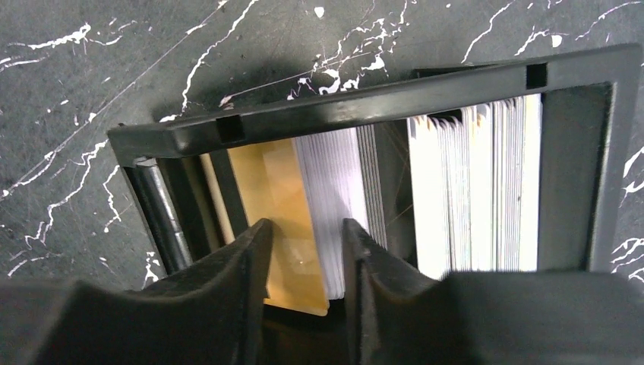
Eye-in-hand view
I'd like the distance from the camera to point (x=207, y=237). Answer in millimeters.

150 mm

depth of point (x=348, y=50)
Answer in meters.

0.16 m

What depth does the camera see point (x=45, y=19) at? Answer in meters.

0.14 m

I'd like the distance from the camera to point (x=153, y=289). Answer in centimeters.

7 cm

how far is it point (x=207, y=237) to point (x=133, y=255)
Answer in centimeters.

6 cm

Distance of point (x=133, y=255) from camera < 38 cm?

yes

